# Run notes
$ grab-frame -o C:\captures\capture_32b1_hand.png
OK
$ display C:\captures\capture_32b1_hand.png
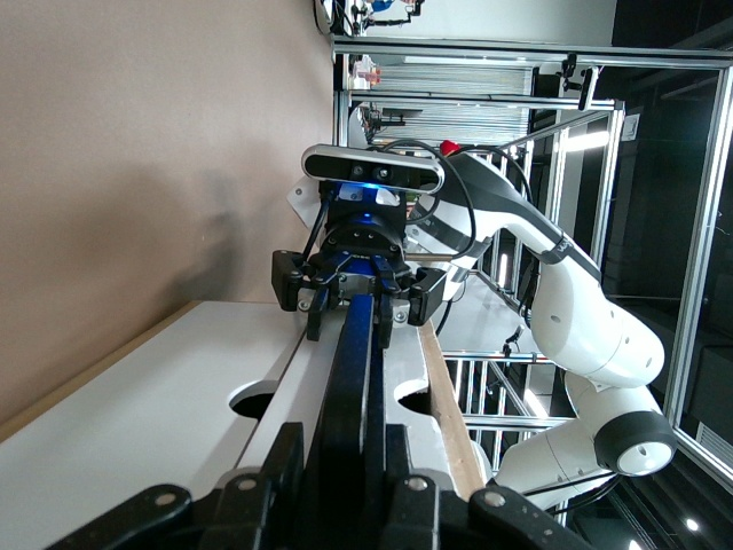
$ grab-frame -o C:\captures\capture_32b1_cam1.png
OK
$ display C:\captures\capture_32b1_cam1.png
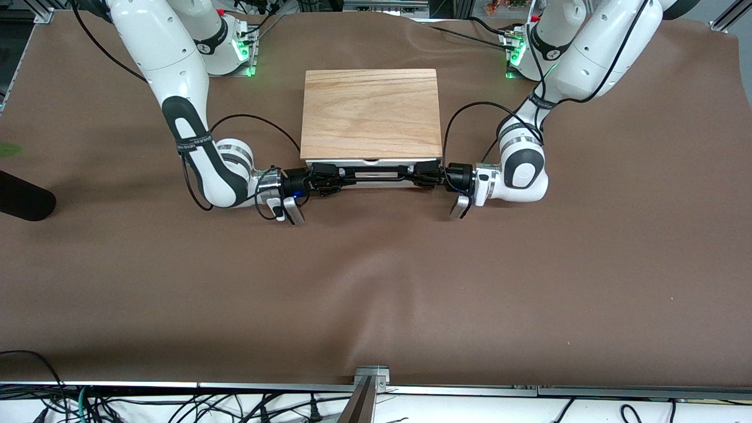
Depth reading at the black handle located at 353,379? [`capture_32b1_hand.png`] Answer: approx. 0.158 m
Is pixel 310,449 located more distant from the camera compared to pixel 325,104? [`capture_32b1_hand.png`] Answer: no
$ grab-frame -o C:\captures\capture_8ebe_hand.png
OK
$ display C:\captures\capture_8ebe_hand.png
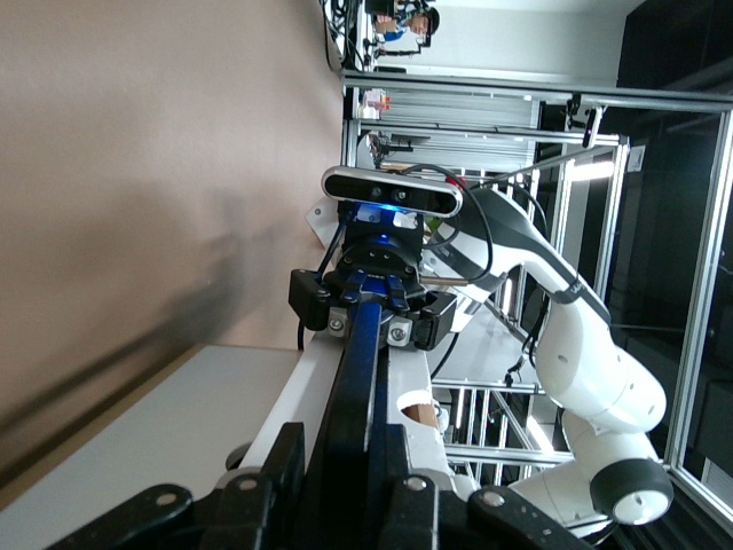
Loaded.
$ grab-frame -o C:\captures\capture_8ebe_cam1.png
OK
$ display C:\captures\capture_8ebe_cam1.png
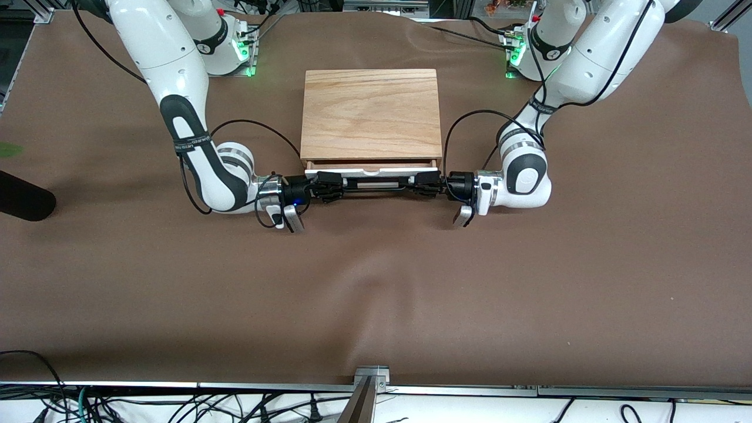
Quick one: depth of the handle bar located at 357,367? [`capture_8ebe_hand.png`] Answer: approx. 0.167 m
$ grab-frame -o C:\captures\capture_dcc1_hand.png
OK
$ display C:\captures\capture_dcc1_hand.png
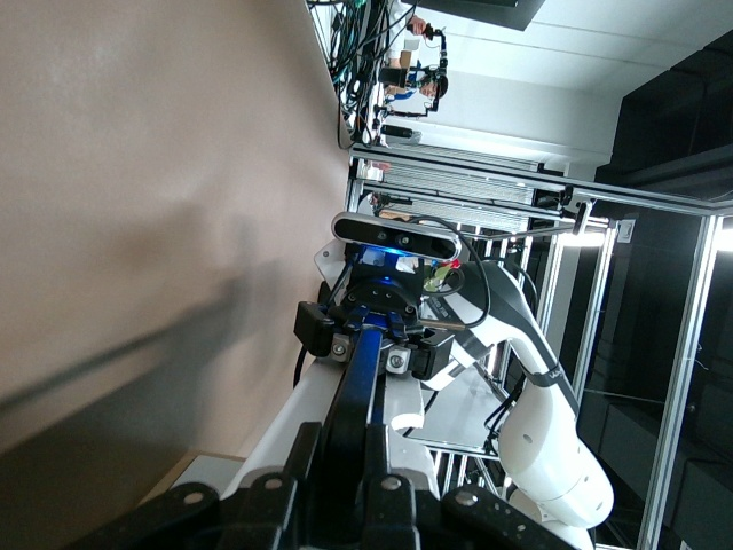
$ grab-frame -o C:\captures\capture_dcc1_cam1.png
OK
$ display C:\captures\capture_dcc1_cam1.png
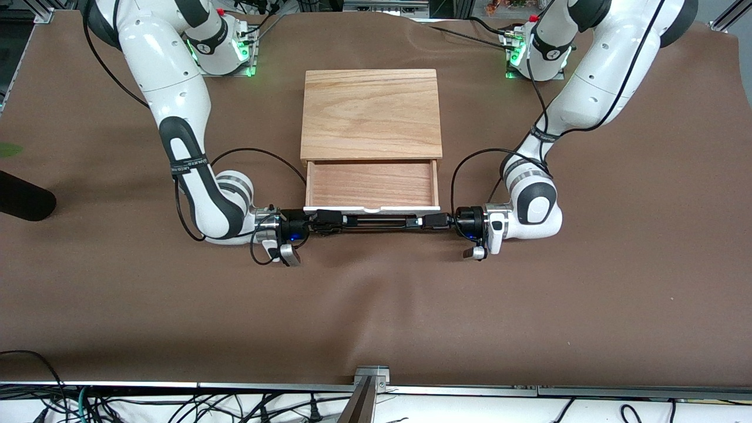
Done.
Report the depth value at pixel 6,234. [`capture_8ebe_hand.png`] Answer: approx. 0.197 m
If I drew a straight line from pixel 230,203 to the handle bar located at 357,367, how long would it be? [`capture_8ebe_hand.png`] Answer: approx. 0.355 m
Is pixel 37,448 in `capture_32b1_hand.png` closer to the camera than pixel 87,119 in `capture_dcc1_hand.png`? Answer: yes
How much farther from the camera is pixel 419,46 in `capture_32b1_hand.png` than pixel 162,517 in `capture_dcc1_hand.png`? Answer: 1.161 m
